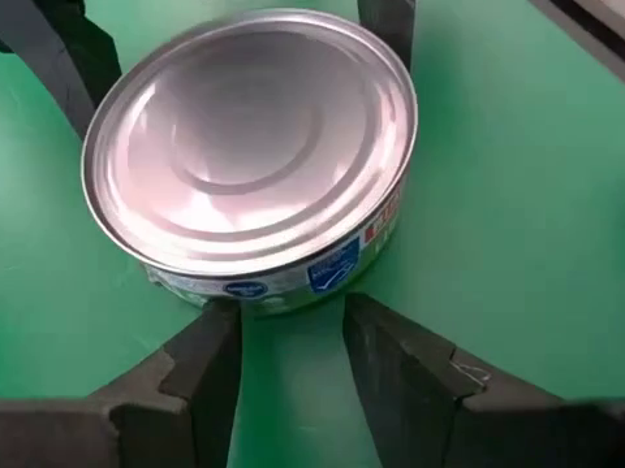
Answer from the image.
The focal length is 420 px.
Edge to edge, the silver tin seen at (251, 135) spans 2.9 inches.
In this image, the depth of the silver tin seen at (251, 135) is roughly 3.7 inches.
